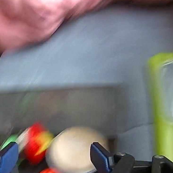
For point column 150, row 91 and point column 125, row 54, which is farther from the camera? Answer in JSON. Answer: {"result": "point column 125, row 54"}
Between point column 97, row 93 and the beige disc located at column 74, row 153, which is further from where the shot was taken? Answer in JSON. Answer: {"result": "point column 97, row 93"}
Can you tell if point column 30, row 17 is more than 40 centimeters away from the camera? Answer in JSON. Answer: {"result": true}
